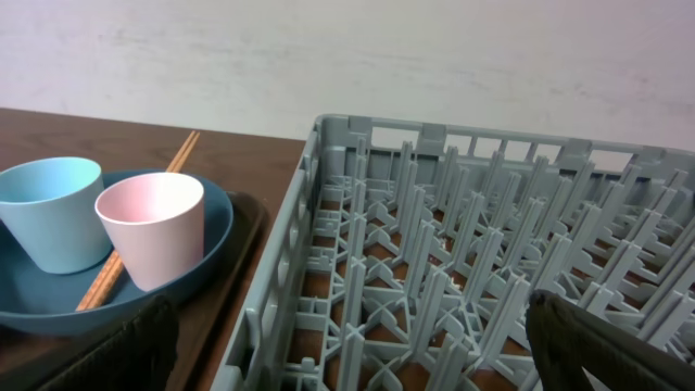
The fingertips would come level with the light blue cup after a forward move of 21cm.
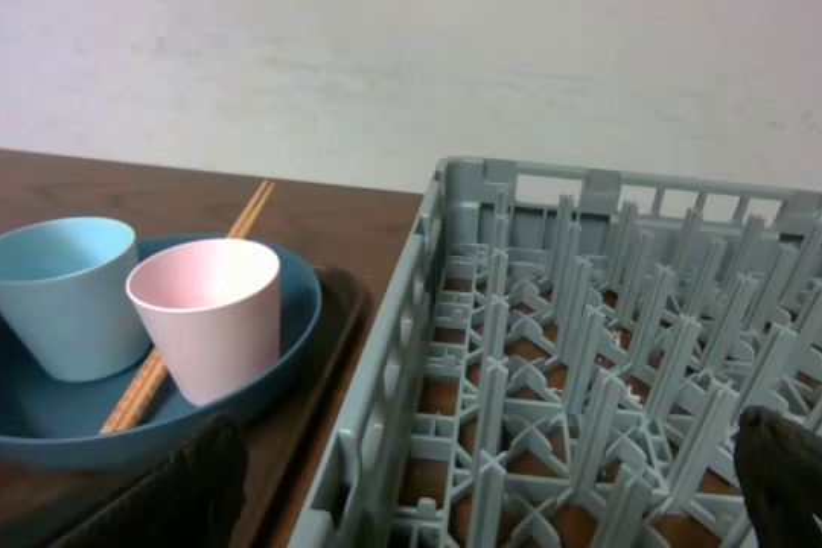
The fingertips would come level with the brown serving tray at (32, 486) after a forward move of 11cm.
